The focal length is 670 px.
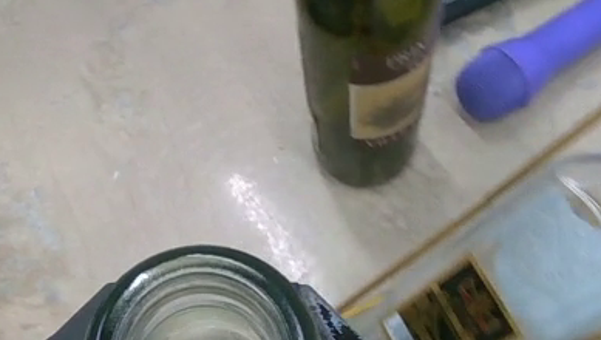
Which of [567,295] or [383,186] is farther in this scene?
[383,186]

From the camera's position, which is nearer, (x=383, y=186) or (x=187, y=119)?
(x=383, y=186)

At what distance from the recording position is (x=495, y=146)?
497 millimetres

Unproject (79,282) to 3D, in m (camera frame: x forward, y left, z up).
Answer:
(0.475, 0.163, -0.082)

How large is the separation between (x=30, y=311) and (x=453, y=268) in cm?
31.0

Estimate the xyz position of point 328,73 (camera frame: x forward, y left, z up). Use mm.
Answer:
(362, -13, 50)

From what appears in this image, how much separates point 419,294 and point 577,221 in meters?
0.086

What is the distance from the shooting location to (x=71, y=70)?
21.84 inches

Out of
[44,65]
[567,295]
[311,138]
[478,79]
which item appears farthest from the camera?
[44,65]

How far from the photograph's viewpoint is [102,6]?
58.0 cm

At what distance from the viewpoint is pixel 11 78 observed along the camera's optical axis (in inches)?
21.93

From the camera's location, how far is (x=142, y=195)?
502 mm

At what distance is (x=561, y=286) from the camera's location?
29.6 centimetres

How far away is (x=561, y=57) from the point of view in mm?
483

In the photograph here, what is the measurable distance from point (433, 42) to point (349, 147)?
9.6 cm

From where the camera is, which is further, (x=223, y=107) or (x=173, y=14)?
(x=173, y=14)

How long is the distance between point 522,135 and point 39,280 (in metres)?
0.366

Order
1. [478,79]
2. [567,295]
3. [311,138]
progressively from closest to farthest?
[567,295] < [478,79] < [311,138]

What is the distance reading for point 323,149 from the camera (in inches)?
17.93

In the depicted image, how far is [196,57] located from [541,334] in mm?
351

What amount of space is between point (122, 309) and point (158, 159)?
42.1cm

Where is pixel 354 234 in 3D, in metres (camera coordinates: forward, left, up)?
(0.477, -0.036, -0.045)

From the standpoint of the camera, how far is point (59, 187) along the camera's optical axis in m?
0.509
